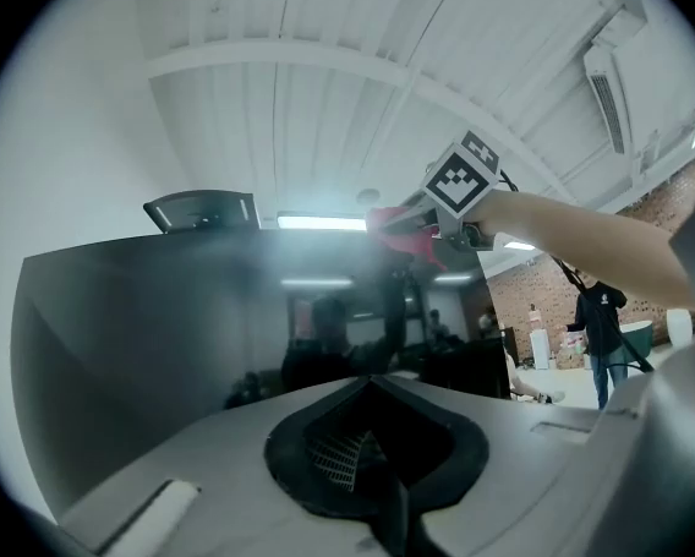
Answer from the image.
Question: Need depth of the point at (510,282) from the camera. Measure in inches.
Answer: About 136.2 inches

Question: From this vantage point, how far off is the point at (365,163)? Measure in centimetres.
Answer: About 143.0 centimetres

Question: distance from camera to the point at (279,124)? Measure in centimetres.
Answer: About 102.4 centimetres

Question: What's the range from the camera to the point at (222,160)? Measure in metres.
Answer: About 1.201 metres

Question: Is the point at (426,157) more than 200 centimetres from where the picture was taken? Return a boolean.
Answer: False

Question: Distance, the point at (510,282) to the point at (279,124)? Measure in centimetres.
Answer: About 511.0 centimetres

